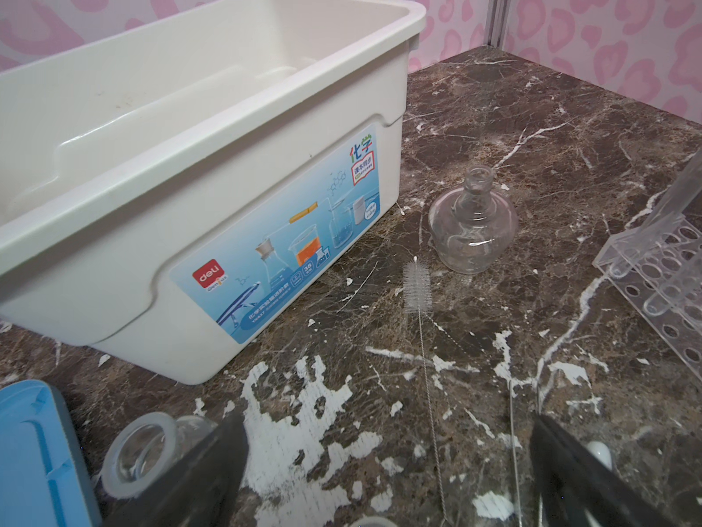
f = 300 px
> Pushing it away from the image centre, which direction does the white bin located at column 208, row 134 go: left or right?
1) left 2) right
1
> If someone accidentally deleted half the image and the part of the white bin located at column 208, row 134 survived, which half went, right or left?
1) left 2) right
2
